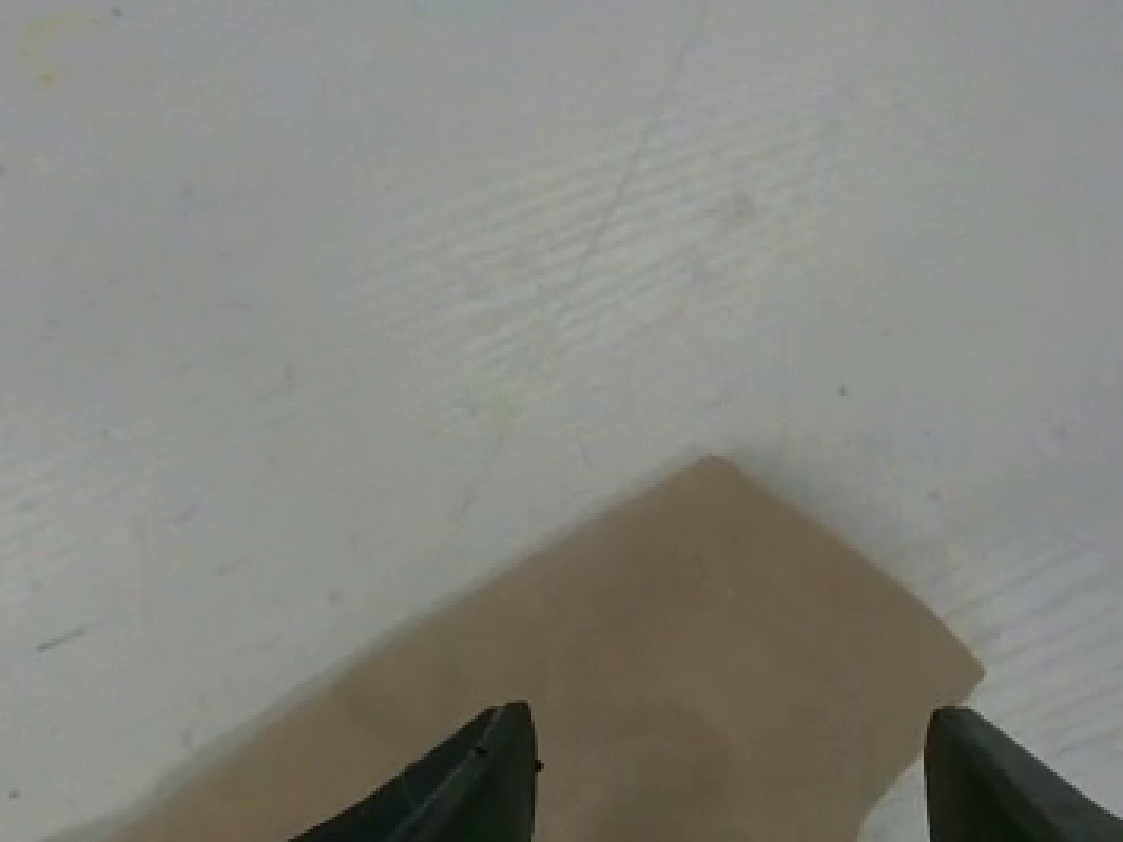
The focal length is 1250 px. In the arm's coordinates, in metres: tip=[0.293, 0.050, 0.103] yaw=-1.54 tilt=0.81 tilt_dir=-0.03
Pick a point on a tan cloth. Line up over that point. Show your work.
Tan cloth: at (725, 678)
Where the gripper would land: (703, 647)
Gap right in the image ≈ 0.005 m
Gap up in the image ≈ -0.006 m
Image right, in the arm's axes = (cos(yaw), sin(yaw)) = (cos(-1.54), sin(-1.54)) = (0.031, -1.000)
Image up, in the arm's axes = (-sin(yaw), cos(yaw)) = (1.000, 0.031)
Move = gap right * image right + gap up * image up = 0.005 * (0.031, -1.000) + (-0.006) * (1.000, 0.031) = (-0.006, -0.005) m
New position = tip + move = (0.293, 0.050) + (-0.006, -0.005) = (0.287, 0.045) m
Length of the move = sqrt((-0.006)^2 + (-0.005)^2) = 0.008 m
Lined up before moving (within 0.02 m)? 0.008 < 0.02, so yes
